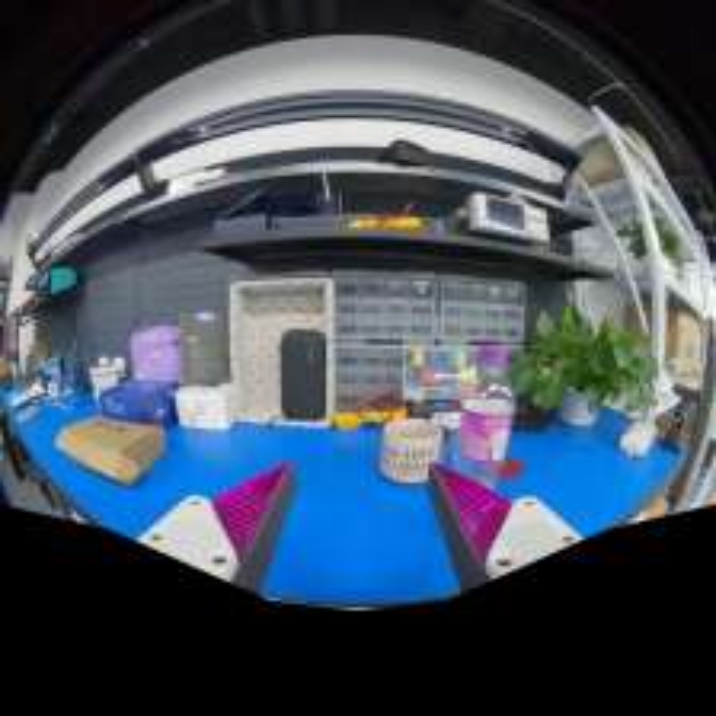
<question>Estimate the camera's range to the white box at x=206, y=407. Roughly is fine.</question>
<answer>Its depth is about 58 centimetres.</answer>
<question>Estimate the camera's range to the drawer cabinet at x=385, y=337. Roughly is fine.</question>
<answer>Its depth is about 72 centimetres.</answer>
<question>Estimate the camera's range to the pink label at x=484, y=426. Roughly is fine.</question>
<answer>Its depth is about 26 centimetres.</answer>
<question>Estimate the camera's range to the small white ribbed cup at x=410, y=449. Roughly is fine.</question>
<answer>Its depth is about 39 centimetres.</answer>
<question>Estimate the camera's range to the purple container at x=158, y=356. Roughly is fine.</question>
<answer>Its depth is about 63 centimetres.</answer>
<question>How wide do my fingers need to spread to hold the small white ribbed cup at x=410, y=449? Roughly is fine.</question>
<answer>Roughly 9 centimetres.</answer>
